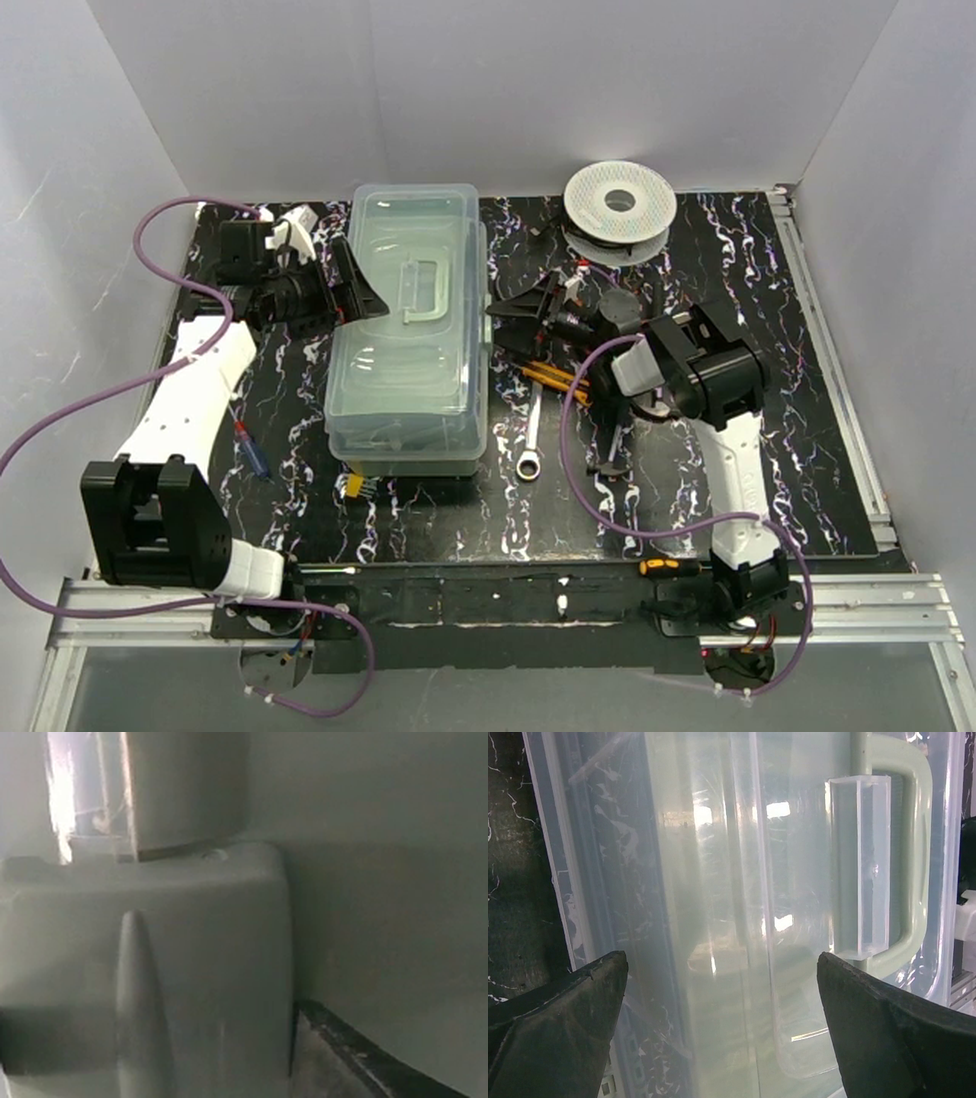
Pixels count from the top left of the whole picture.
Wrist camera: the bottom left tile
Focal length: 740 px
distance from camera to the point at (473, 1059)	15.9 cm.
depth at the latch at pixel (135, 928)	12.6 cm.
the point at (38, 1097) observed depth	14.0 cm.
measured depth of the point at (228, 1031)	13.5 cm.
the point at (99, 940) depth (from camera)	12.8 cm.
